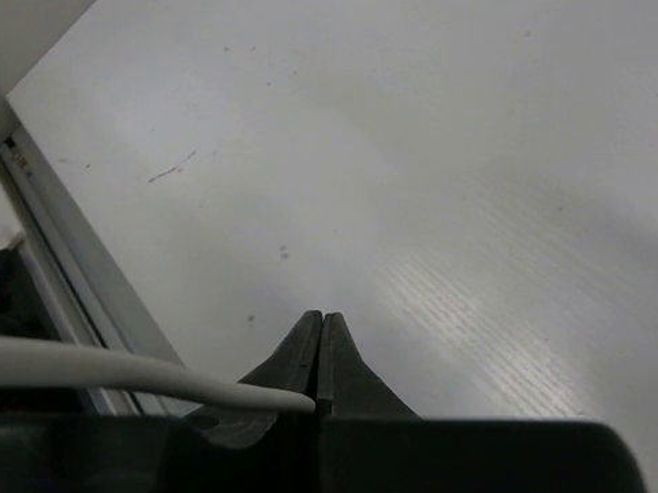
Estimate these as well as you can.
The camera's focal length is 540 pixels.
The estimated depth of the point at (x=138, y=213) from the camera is 14.4 in.
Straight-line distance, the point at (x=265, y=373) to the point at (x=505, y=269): 6.7 in.
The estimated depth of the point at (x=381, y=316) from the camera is 10.1 in.
